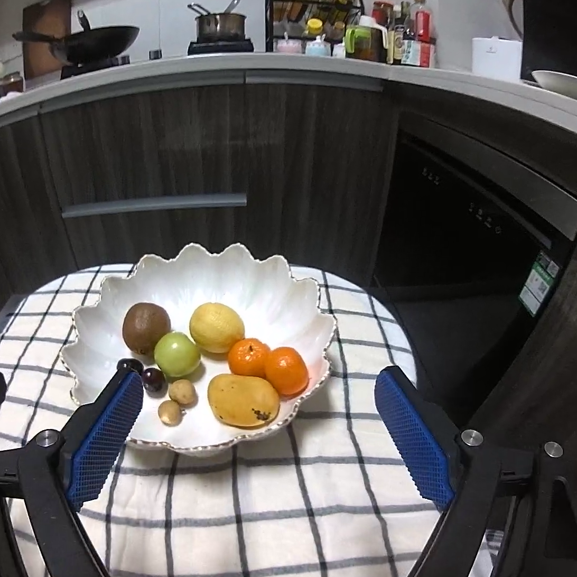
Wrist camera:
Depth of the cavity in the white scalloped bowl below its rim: 2.4 inches
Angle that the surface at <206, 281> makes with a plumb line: 39°
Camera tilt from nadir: 52°
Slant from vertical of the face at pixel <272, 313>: 46°
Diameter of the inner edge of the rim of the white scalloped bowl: 10.6 inches
